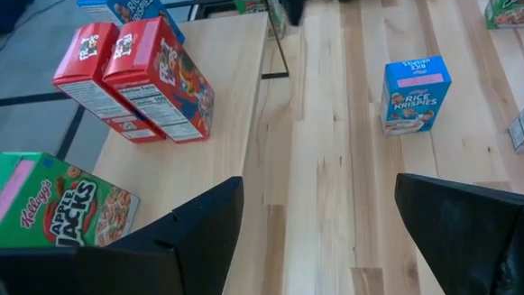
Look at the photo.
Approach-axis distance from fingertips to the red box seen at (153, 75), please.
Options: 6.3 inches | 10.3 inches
6.3 inches
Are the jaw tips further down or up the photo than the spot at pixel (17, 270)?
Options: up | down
up
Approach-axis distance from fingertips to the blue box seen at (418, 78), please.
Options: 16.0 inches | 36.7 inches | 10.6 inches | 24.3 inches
10.6 inches
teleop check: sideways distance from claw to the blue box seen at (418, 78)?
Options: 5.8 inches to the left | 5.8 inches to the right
5.8 inches to the right
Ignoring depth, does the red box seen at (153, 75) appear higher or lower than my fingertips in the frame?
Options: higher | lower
higher
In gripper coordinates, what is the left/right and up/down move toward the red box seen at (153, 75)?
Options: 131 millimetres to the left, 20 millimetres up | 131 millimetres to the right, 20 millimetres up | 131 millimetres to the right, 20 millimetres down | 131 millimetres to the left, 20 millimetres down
131 millimetres to the left, 20 millimetres up
